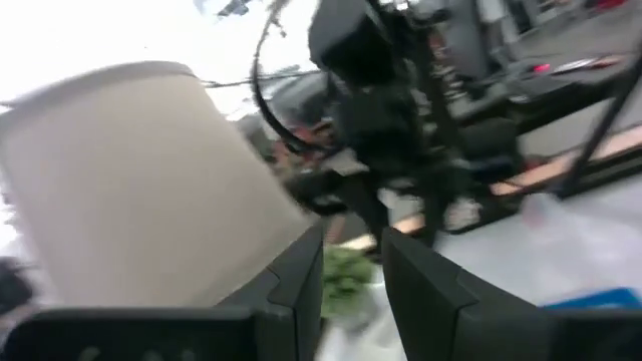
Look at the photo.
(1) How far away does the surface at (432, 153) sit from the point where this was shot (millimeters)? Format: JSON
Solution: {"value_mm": 256}
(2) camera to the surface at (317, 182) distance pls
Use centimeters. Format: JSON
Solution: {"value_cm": 28.9}
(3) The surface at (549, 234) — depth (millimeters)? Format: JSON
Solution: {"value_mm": 529}
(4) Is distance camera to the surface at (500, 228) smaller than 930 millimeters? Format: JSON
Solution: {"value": true}
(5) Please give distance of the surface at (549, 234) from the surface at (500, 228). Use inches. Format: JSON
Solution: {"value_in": 3.6}
